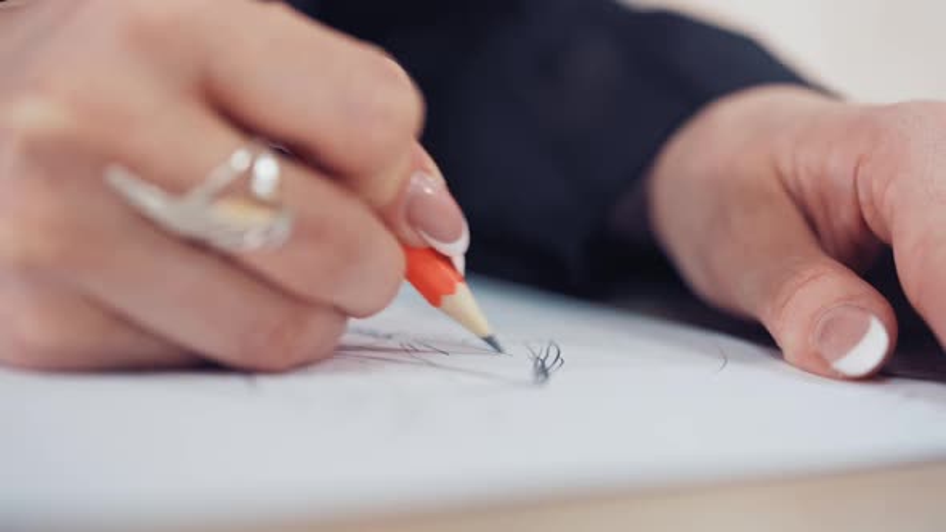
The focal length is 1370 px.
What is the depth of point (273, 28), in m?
0.245
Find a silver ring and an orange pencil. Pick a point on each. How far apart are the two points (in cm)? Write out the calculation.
Silver ring: pixel (217, 202), depth: about 23.8 cm
Orange pencil: pixel (448, 290), depth: about 28.0 cm
Offset across the image: about 4.3 cm
Depth offset = 28.0 - 23.8 = 4.2 cm
Total distance = sqrt(offset across the image^2 + depth offset^2) = sqrt(4.3^2 + 4.2^2) = 6.0 cm
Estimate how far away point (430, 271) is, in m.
0.280
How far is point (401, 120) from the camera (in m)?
0.252
